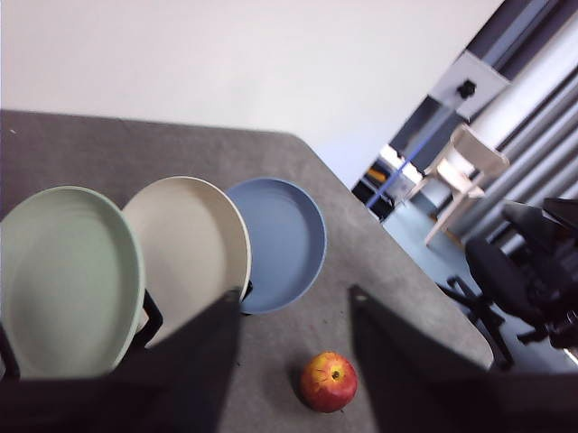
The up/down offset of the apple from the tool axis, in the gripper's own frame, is 30.2 cm down.
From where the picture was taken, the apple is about 52.0 cm away.
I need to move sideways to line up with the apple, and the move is 4.1 cm to the right.
